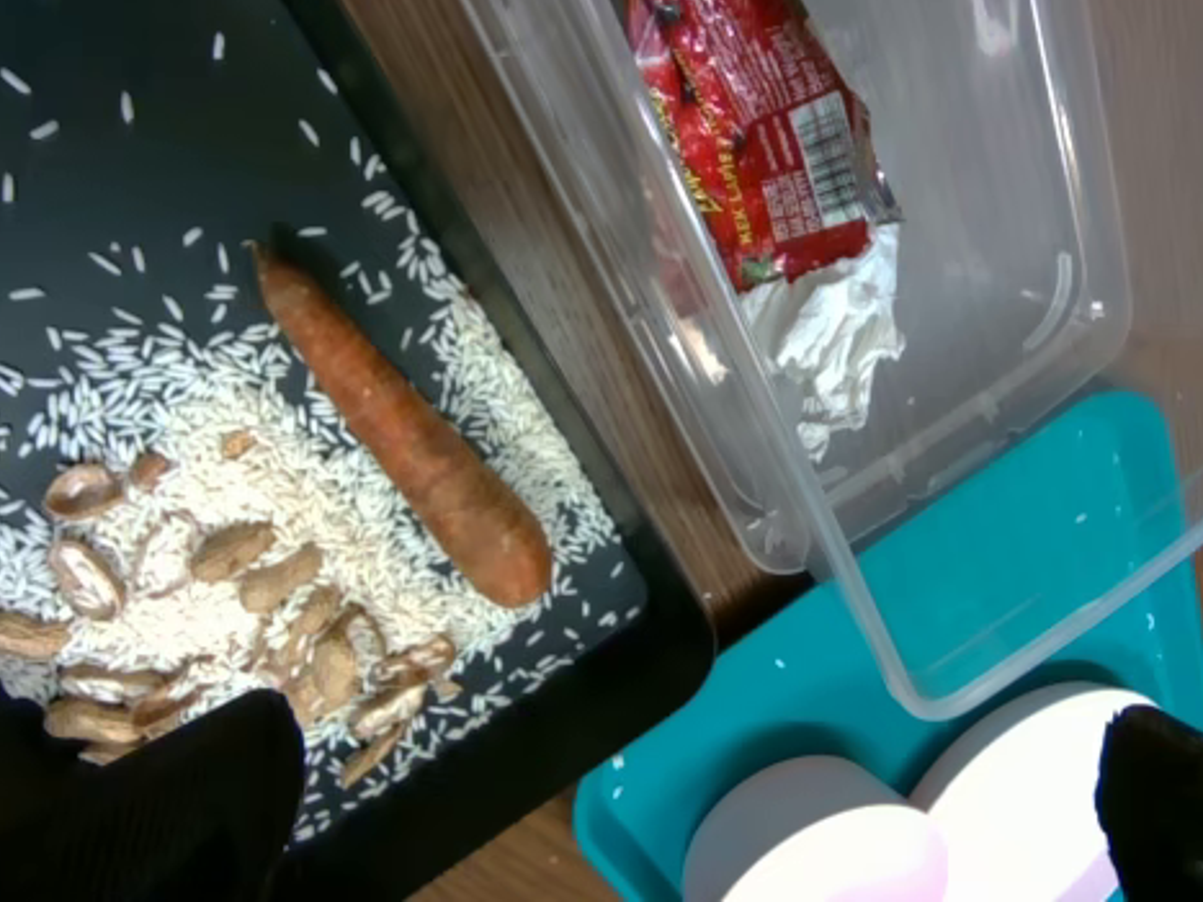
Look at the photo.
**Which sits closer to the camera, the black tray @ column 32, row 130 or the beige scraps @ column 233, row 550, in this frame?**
The black tray is in front.

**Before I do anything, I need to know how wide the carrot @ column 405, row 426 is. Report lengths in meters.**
0.022m, roughly.

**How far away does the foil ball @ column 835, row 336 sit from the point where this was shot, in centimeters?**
It's 25.1cm away.

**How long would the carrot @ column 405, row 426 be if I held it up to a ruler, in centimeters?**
I'd put the carrot @ column 405, row 426 at 12.3cm.

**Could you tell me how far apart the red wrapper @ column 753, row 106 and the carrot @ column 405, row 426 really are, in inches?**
It comes to 5.1in.

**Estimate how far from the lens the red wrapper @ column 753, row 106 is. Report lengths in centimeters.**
Close to 22.1cm.

